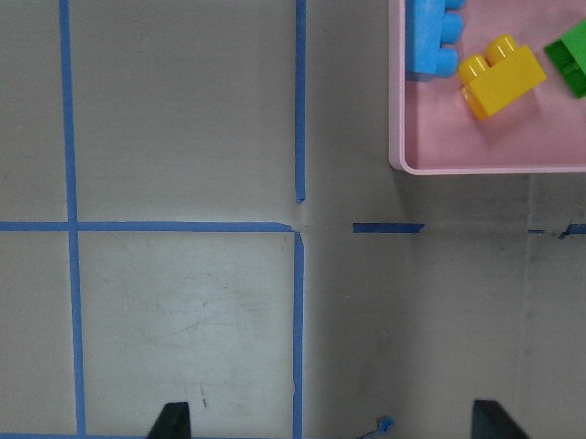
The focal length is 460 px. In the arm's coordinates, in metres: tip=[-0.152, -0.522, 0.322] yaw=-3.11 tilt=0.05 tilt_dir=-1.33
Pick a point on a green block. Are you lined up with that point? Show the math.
Green block: at (581, 55)
Spot straight below the gripper: (315, 275)
Offset right in the image ≈ 0.249 m
Offset up in the image ≈ 0.206 m
Image right, in the arm's axes = (cos(yaw), sin(yaw)) = (cos(-3.11), sin(-3.11)) = (-1.000, -0.032)
Image up, in the arm's axes = (-sin(yaw), cos(yaw)) = (0.032, -1.000)
Move = offset right × image right + offset up × image up = 0.249 × (-1.000, -0.032) + 0.206 × (0.032, -1.000) = (-0.242, -0.214) m
Goal = tip + move = (-0.152, -0.522) + (-0.242, -0.214) = (-0.394, -0.736) m
Distance to move = √((-0.242)² + (-0.214)²) = 0.323 m
Lined up (within 0.02 m)? 0.323 ≥ 0.02, so no
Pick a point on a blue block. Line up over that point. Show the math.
Blue block: at (433, 27)
Spot straight below the gripper: (315, 275)
Offset right in the image ≈ 0.111 m
Offset up in the image ≈ 0.235 m
Image right, in the arm's axes = (cos(yaw), sin(yaw)) = (cos(-3.11), sin(-3.11)) = (-1.000, -0.032)
Image up, in the arm's axes = (-sin(yaw), cos(yaw)) = (0.032, -1.000)
Move = offset right × image right + offset up × image up = 0.111 × (-1.000, -0.032) + 0.235 × (0.032, -1.000) = (-0.103, -0.239) m
Goal = tip + move = (-0.152, -0.522) + (-0.103, -0.239) = (-0.255, -0.761) m
Distance to move = √((-0.103)² + (-0.239)²) = 0.260 m
Lined up already (within 0.02 m)? 0.260 ≥ 0.02, so no
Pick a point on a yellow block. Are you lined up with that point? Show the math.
Yellow block: at (497, 80)
Spot straight below the gripper: (315, 275)
Offset right in the image ≈ 0.172 m
Offset up in the image ≈ 0.186 m
Image right, in the arm's axes = (cos(yaw), sin(yaw)) = (cos(-3.11), sin(-3.11)) = (-1.000, -0.032)
Image up, in the arm's axes = (-sin(yaw), cos(yaw)) = (0.032, -1.000)
Move = offset right × image right + offset up × image up = 0.172 × (-1.000, -0.032) + 0.186 × (0.032, -1.000) = (-0.166, -0.192) m
Goal = tip + move = (-0.152, -0.522) + (-0.166, -0.192) = (-0.318, -0.714) m
Distance to move = √((-0.166)² + (-0.192)²) = 0.254 m
Lined up (within 0.02 m)? 0.254 ≥ 0.02, so no
